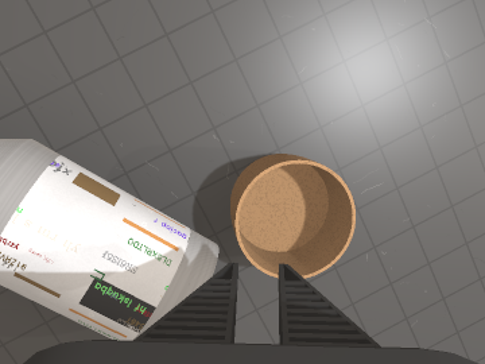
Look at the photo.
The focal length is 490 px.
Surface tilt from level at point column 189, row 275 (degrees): 38°
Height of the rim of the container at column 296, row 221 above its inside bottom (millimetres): 33 mm
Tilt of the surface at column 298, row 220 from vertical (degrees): 90°
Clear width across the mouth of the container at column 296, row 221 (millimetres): 52 mm
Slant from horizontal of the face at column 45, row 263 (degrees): 6°
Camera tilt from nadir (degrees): 12°
